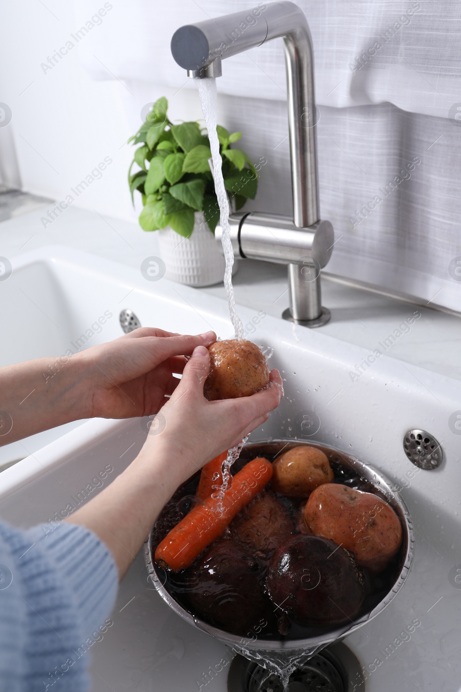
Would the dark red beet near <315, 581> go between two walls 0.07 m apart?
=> no
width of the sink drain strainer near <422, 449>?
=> 0.047 m
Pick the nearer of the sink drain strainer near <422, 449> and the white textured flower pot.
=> the sink drain strainer
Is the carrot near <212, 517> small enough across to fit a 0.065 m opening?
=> yes
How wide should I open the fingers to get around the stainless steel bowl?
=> 0.199 m
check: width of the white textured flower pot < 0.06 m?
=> no
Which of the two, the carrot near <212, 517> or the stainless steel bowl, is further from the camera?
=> the carrot
